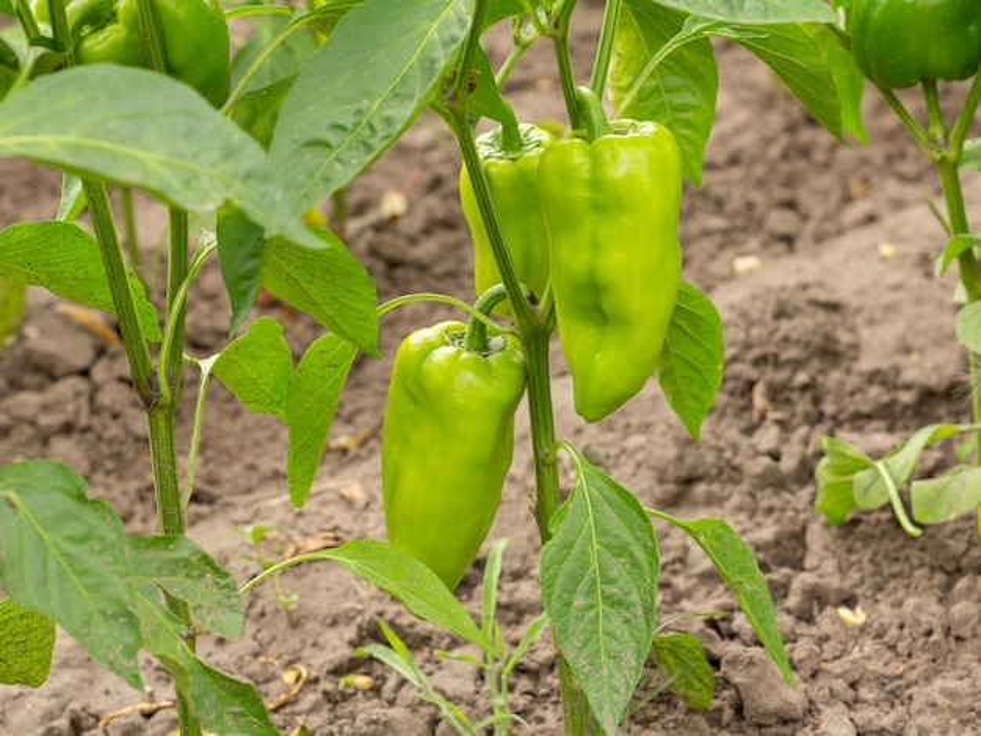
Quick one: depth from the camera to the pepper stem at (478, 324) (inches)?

33.3 inches

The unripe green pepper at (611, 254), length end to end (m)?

0.118 metres

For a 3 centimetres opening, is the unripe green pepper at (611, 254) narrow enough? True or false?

False

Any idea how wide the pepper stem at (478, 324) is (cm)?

0.8 centimetres

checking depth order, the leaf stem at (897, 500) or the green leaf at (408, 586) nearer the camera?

The green leaf

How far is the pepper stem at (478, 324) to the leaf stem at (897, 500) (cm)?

29.6 centimetres

